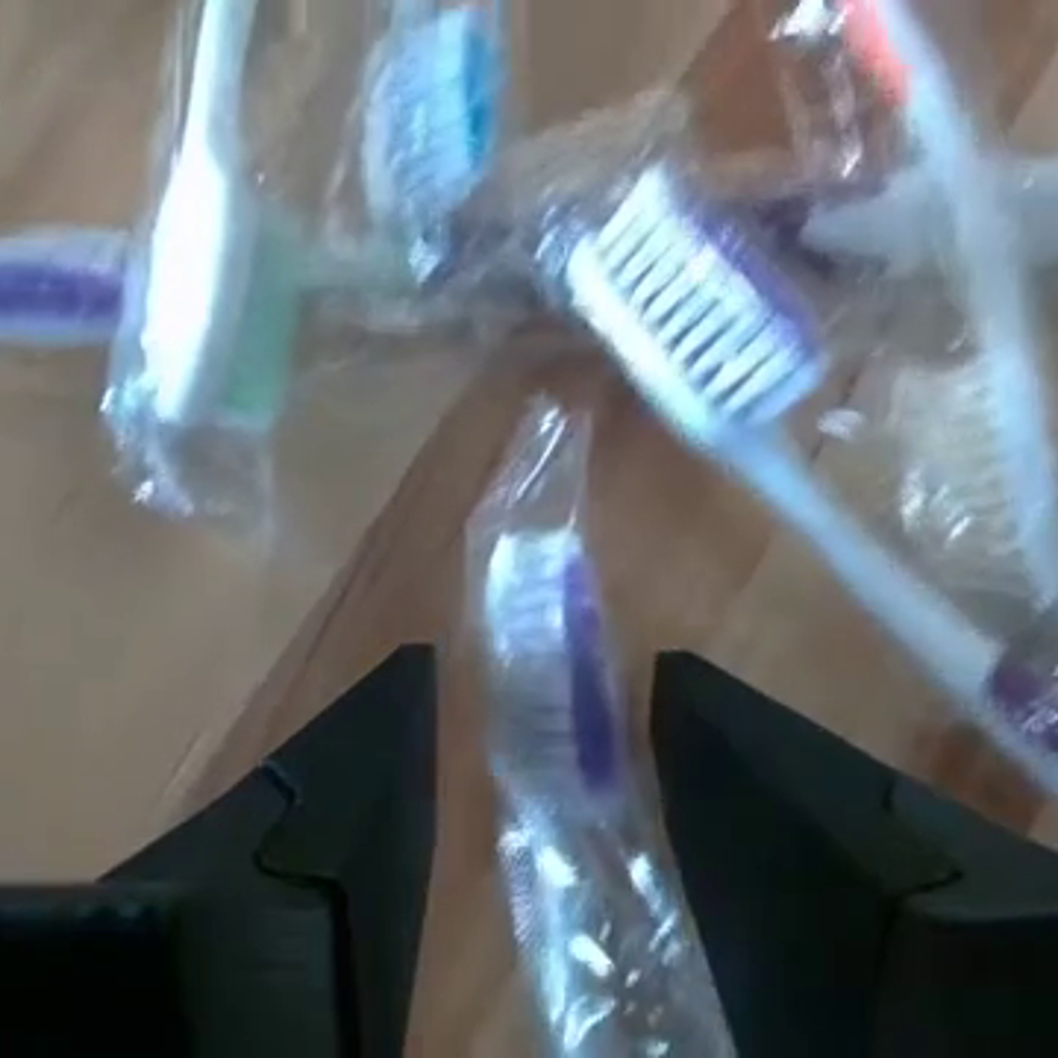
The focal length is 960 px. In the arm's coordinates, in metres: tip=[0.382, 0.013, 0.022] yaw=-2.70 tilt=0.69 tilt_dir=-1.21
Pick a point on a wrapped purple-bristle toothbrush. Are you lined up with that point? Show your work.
Wrapped purple-bristle toothbrush: at (556, 683)
Spot straight below the gripper: (537, 706)
Gap right in the image ≈ 0.002 m
Gap up in the image ≈ 0.002 m
Image right, in the arm's axes = (cos(yaw), sin(yaw)) = (cos(-2.70), sin(-2.70)) = (-0.904, -0.427)
Image up, in the arm's axes = (-sin(yaw), cos(yaw)) = (0.427, -0.904)
Move = gap right × image right + gap up × image up = 0.002 × (-0.904, -0.427) + 0.002 × (0.427, -0.904) = (-0.001, -0.003) m
New position = tip + move = (0.382, 0.013) + (-0.001, -0.003) = (0.381, 0.010) m
Length of the move = √((-0.001)² + (-0.003)²) = 0.003 m
Lined up (within 0.02 m)? 0.003 < 0.02, so yes
